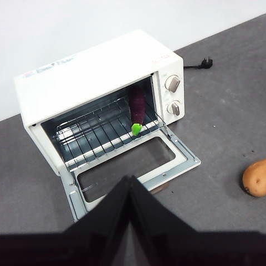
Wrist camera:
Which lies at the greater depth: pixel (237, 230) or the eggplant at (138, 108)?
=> the eggplant at (138, 108)
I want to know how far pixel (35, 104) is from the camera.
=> about 522 millimetres
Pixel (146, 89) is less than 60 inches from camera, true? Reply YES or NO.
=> YES
